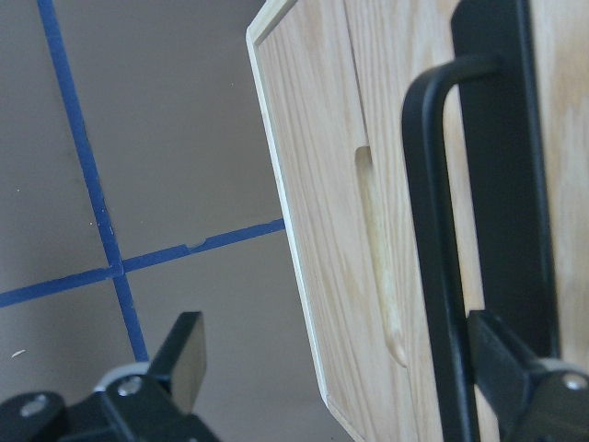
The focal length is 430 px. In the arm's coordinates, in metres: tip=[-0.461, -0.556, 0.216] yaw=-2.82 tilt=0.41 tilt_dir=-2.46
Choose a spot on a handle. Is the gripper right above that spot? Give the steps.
Handle: at (421, 123)
Spot straight below the gripper: (224, 250)
Offset right in the image ~ 0.015 m
Offset up in the image ~ 0.069 m
Image right, in the arm's axes = (cos(yaw), sin(yaw)) = (cos(-2.82), sin(-2.82)) = (-0.949, -0.316)
Image up, in the arm's axes = (-sin(yaw), cos(yaw)) = (0.316, -0.949)
Move = offset right * image right + offset up * image up = 0.015 * (-0.949, -0.316) + 0.069 * (0.316, -0.949) = (0.008, -0.070) m
New position = tip + move = (-0.461, -0.556) + (0.008, -0.070) = (-0.453, -0.626) m
Length of the move = sqrt(0.008**2 + (-0.070)**2) = 0.070 m
Lined up (within 0.02 m)? 0.070 >= 0.02, so no
